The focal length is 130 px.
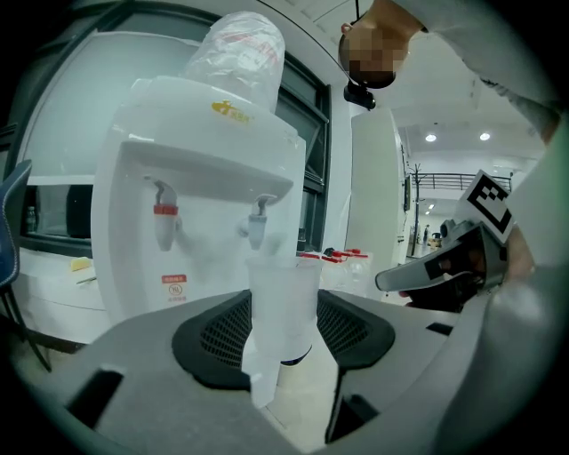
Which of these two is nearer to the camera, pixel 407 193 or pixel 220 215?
pixel 220 215

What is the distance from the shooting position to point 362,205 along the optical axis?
106.2 centimetres

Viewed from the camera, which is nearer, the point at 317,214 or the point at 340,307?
the point at 340,307

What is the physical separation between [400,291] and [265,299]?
14.1cm

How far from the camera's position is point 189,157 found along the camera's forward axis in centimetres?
12.5

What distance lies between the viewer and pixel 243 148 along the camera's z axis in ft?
0.52

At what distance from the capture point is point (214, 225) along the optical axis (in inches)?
7.04

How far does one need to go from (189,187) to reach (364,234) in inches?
47.05

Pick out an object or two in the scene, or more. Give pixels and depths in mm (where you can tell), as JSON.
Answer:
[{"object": "clear plastic cup", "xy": [282, 301]}, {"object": "pale tap", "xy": [257, 222], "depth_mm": 167}, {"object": "white water dispenser", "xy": [190, 178]}]

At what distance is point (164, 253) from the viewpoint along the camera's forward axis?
0.14 metres

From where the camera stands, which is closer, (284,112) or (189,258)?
(189,258)

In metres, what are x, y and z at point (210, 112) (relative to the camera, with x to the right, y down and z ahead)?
(-0.093, -0.142, 0.124)

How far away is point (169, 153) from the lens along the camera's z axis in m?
0.11

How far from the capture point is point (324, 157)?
131.0 cm

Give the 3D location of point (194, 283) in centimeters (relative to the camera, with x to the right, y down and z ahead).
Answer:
(-13.1, 8.3, 16.4)

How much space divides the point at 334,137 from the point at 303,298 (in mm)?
1668

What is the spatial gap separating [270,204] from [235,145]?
0.11 metres

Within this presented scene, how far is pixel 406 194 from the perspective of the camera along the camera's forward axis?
3.948ft
